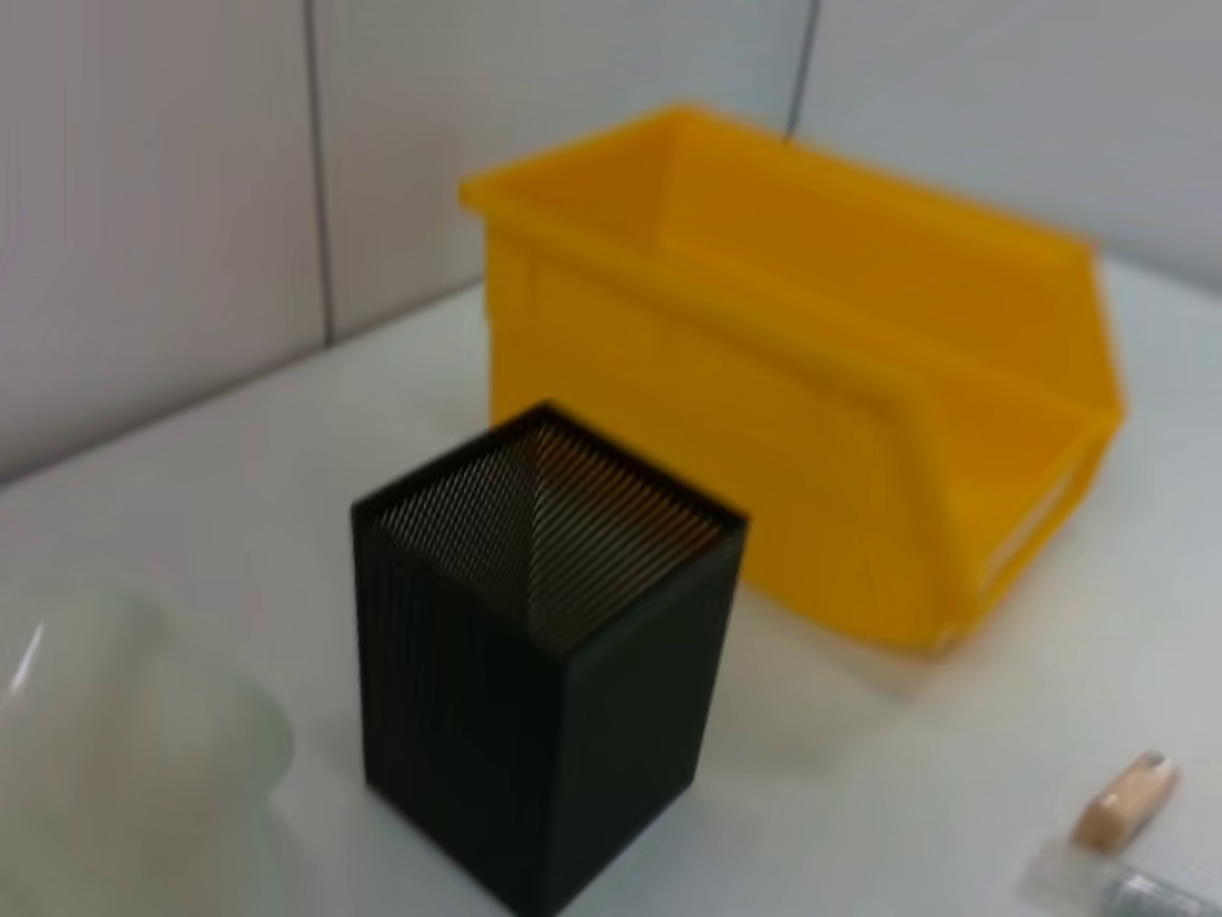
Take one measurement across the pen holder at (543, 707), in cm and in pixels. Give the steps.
Actual span ~ 12.6 cm
Edges: (385, 798), (672, 475)
Apparent span = sqrt((672 - 385)**2 + (798 - 475)**2) = 432 px
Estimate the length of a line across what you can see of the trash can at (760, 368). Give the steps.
Actual span ~ 23.7 cm
Edges: (487, 275), (1090, 481)
Apparent span = sqrt((1090 - 487)**2 + (481 - 275)**2) = 637 px
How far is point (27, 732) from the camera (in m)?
0.327
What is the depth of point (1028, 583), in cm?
45.0
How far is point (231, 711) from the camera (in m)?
0.304
